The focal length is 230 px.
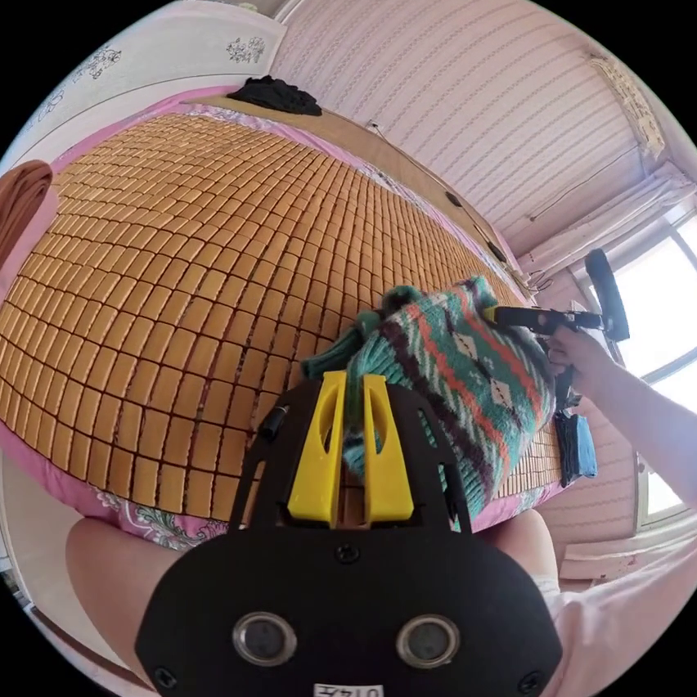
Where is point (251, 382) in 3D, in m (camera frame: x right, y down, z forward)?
(-0.103, 0.034, 0.230)

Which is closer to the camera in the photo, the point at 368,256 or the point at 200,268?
the point at 200,268

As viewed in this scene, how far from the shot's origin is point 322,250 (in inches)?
15.02

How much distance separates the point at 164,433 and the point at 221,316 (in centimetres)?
14.1

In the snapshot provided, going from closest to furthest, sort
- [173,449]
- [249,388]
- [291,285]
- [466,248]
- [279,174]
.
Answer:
1. [173,449]
2. [249,388]
3. [291,285]
4. [279,174]
5. [466,248]

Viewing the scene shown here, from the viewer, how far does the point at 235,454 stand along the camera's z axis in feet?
0.623

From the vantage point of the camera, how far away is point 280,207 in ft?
1.252

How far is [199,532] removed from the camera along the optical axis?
0.146 metres

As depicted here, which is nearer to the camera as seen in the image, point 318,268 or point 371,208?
point 318,268

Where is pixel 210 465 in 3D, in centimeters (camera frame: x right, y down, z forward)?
(-13.0, 10.5, 17.4)

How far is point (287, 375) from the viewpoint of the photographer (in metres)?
0.256

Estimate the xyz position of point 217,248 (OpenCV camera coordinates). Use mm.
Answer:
(-182, -142, 277)

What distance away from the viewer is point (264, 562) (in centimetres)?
3.7

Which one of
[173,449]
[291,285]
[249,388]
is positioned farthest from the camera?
[291,285]

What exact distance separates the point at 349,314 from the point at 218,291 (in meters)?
0.182

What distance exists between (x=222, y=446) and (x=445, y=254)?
30.82 inches

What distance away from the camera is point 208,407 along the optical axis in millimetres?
197

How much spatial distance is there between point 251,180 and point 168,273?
0.297m

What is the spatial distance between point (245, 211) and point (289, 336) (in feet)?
0.826

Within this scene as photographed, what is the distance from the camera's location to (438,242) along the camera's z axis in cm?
70.6

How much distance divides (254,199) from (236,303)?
246 millimetres

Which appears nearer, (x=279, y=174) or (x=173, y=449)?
(x=173, y=449)

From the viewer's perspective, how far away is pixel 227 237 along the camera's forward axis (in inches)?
11.52
